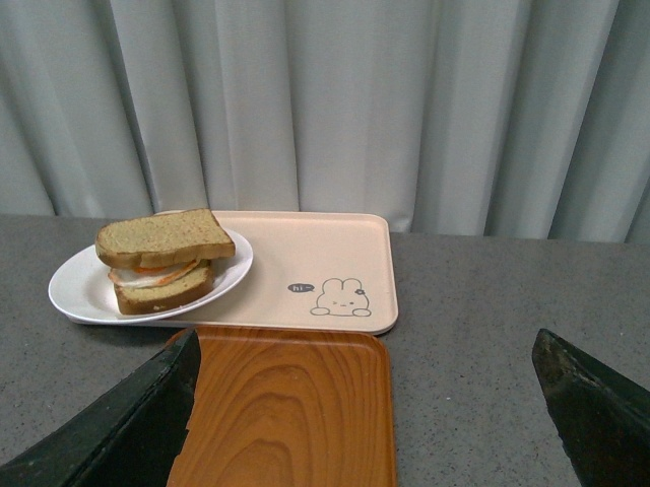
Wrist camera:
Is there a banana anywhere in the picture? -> No, there isn't.
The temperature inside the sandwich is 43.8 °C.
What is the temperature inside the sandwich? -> 43.8 °C
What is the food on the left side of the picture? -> A sandwich
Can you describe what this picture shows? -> A sandwich on a white plate overlaps a pale pink tray with a bunny drawing, with a brown wood-grain tray in front, all on a grey speckled surface before a light grey curtain, and two dark gripper fingers at the edges.
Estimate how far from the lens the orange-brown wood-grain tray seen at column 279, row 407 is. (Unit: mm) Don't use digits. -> Three hundred fifty-two millimetres.
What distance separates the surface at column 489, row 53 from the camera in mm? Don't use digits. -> Four hundred ninety-seven millimetres.
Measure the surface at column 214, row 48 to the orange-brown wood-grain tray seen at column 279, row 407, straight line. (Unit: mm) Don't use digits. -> Four hundred fifty-three millimetres.
